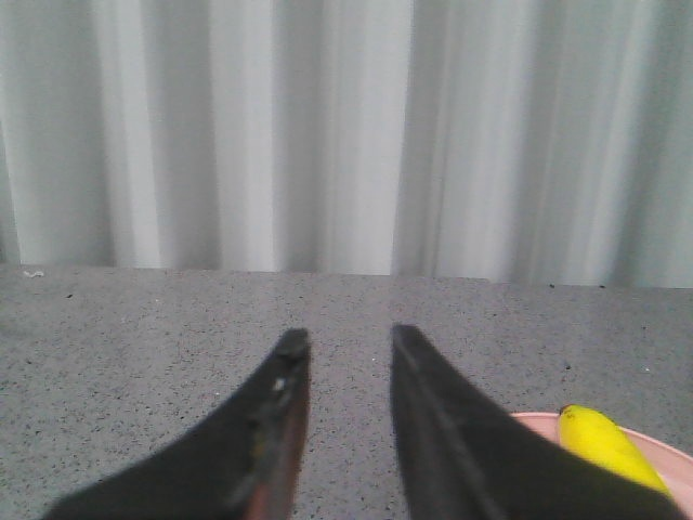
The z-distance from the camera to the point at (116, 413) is 40.2 centimetres.
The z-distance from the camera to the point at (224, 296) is 60.1 centimetres.
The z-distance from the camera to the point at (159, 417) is 39.9 centimetres.
